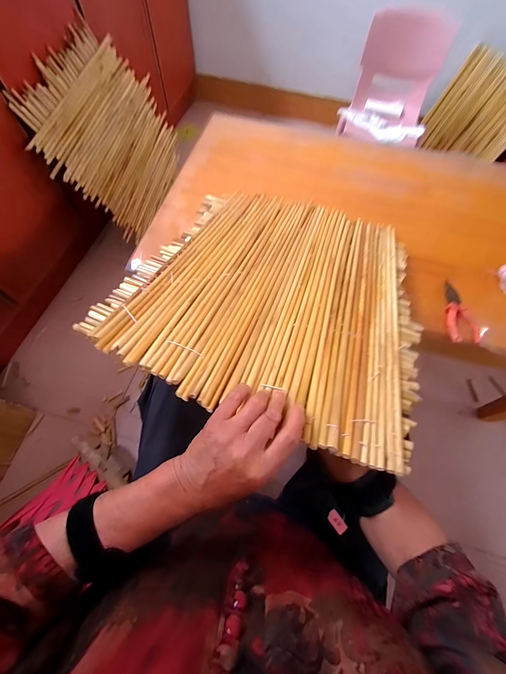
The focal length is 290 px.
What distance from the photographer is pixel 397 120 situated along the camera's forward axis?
108.7 centimetres

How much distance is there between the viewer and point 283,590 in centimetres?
24.3

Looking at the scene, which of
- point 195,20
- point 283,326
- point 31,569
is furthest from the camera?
point 195,20

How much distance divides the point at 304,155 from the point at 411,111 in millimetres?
690

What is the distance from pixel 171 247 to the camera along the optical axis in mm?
523

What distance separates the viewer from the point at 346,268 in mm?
502

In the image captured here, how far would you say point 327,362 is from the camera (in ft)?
1.159

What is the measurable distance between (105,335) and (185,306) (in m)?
0.107

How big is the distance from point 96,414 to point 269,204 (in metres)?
0.775

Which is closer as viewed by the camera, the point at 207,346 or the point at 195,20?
the point at 207,346

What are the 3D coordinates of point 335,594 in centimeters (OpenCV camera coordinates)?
(6.8, 21.3, 23.7)

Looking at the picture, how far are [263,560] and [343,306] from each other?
33.2 centimetres

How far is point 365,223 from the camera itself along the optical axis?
0.625 m

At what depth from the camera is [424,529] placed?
0.288 meters

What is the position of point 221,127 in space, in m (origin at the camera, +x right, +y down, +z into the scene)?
(-0.086, -0.575, 0.783)

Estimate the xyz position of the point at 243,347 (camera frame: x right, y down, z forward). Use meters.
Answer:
(-0.012, 0.013, 0.358)

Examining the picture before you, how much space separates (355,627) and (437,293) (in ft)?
1.829

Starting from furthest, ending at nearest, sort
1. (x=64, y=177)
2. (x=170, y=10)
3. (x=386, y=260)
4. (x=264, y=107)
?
(x=264, y=107), (x=170, y=10), (x=64, y=177), (x=386, y=260)

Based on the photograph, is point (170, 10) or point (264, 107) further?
point (264, 107)

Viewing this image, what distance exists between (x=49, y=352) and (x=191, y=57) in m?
1.489

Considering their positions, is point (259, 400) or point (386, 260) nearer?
point (259, 400)

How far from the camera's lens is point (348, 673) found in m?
0.182

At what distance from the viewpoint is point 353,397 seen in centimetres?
32.2
